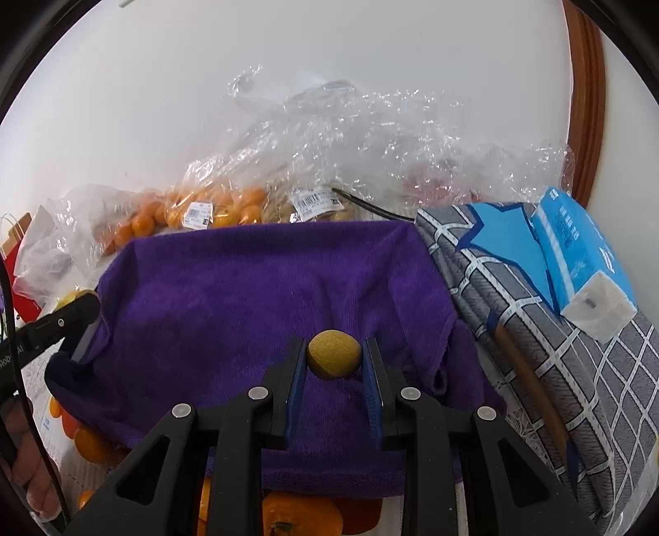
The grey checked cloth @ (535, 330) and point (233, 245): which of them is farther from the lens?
point (233, 245)
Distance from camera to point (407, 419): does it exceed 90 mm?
nope
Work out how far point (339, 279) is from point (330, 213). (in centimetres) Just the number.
9
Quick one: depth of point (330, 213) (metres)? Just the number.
0.27
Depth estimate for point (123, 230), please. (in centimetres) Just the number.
28
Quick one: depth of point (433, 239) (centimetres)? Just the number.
20
